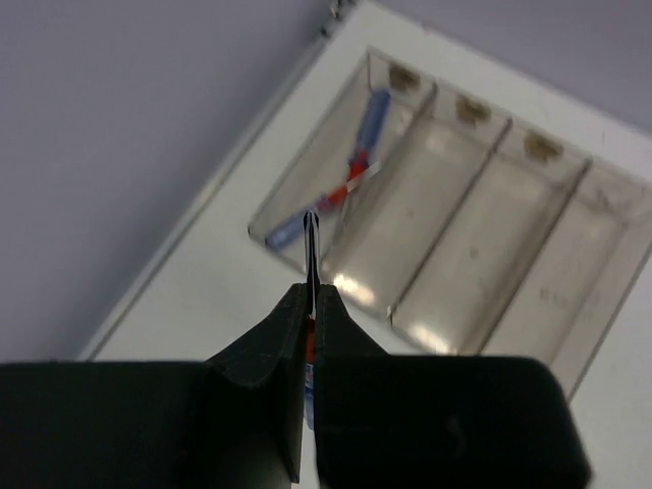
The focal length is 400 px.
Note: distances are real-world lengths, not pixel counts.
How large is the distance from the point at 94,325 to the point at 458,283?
0.410 m

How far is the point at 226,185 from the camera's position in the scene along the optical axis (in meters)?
0.461

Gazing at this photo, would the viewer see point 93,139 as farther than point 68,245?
No

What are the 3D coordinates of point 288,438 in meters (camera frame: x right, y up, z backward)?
(-0.010, -0.047, -0.099)

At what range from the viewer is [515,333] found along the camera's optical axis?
1.276 ft

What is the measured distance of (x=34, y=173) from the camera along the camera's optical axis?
31.3cm

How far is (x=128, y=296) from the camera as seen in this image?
0.443 metres

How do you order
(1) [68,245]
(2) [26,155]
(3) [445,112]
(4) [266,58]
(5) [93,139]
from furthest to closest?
(4) [266,58] → (3) [445,112] → (1) [68,245] → (5) [93,139] → (2) [26,155]

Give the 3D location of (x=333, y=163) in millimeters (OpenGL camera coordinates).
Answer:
(6, 97, -447)

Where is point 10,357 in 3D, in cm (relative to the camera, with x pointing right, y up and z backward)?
(-32.3, -10.9, -40.0)

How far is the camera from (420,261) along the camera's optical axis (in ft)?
1.358

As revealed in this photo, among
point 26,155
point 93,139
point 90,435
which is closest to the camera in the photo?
point 90,435

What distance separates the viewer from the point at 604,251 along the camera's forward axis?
1.308 ft

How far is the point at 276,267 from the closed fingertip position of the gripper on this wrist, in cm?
28.7

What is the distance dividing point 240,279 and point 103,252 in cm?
15.2

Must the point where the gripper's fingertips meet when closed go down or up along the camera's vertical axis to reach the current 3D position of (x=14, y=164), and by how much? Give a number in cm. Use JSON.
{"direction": "up", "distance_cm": 8.1}

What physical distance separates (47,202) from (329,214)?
259mm

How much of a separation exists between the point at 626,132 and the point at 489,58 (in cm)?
16.8

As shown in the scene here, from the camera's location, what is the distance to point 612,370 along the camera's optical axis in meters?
0.374

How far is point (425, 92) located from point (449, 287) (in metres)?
0.205

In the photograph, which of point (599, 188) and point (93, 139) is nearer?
point (93, 139)

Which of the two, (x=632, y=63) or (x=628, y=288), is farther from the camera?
(x=628, y=288)

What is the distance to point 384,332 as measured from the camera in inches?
15.82

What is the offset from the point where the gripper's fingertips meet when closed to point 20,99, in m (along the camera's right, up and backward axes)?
(-0.210, 0.122, -0.126)

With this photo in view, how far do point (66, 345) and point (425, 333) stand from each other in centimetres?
40.4

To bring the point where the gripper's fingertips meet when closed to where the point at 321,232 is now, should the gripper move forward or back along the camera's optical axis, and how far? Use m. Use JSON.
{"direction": "forward", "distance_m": 0.276}

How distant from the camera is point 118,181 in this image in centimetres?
39.2
